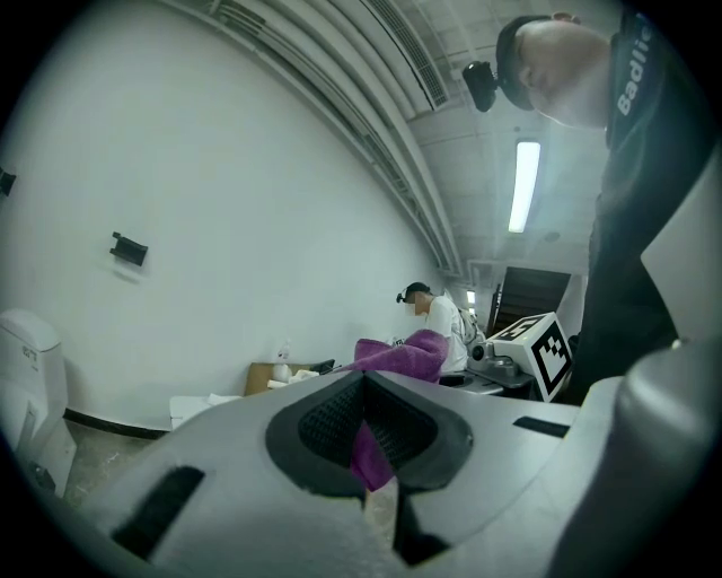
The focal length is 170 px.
Q: Distance from point <401, 272> to point <361, 286>, in m?
A: Approximately 0.79 m
Q: Give the depth of point <296, 327> relative to the camera. (in m)
A: Approximately 1.14 m
Q: What's the camera depth reading for point <361, 286>, in m?
A: Approximately 1.63 m
